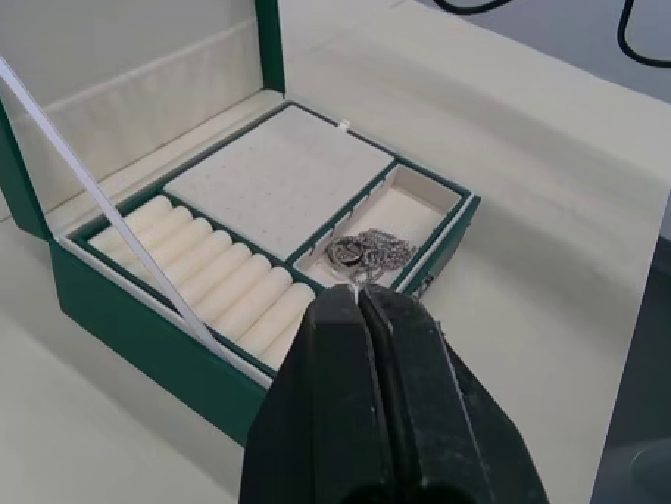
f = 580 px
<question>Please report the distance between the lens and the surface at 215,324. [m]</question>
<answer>0.286 m</answer>
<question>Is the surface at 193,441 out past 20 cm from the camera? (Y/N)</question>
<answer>Y</answer>
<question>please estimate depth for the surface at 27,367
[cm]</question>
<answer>30.2 cm</answer>
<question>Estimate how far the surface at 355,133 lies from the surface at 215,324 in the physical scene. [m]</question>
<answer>0.203 m</answer>
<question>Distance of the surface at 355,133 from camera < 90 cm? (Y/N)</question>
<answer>Y</answer>
